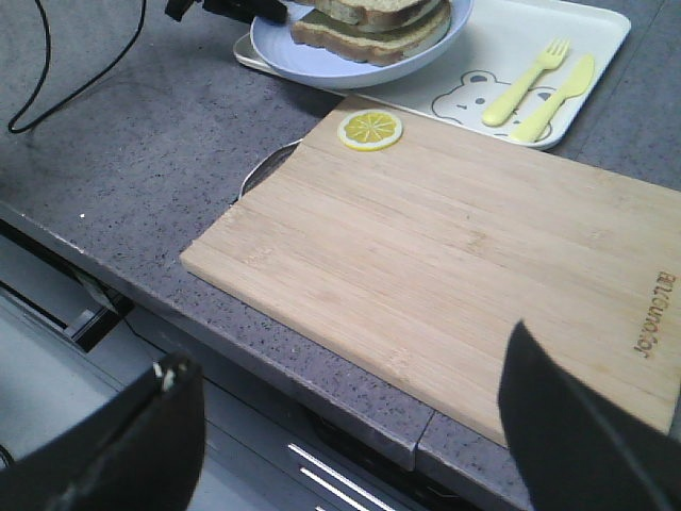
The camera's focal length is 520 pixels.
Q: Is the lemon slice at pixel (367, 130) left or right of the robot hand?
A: right
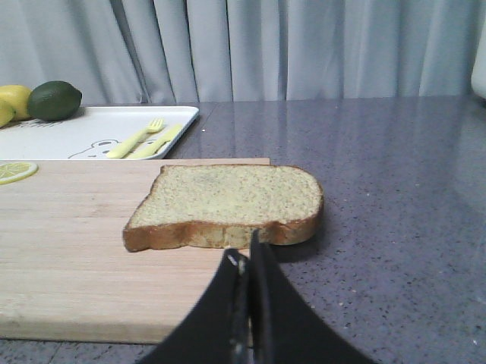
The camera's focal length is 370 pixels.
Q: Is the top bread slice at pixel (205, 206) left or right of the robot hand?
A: left
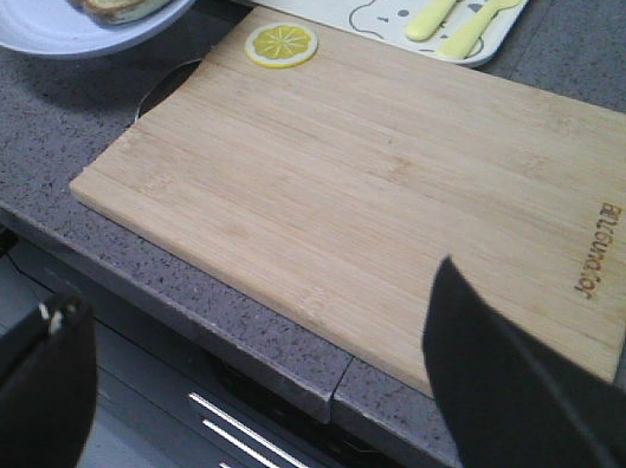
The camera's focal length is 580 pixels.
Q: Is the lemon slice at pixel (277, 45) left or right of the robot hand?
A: right
